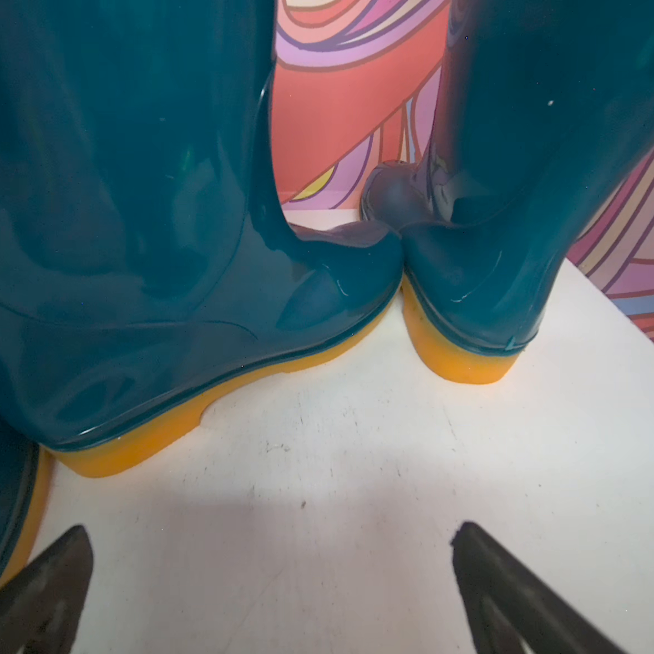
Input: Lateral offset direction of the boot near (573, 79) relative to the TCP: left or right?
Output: right
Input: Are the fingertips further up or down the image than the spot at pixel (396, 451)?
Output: down
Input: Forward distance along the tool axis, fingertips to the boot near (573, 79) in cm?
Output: 9.6 centimetres
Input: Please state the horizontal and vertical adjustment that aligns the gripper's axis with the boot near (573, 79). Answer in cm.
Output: right 10.6 centimetres, up 10.4 centimetres
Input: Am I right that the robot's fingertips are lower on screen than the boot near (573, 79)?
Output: yes
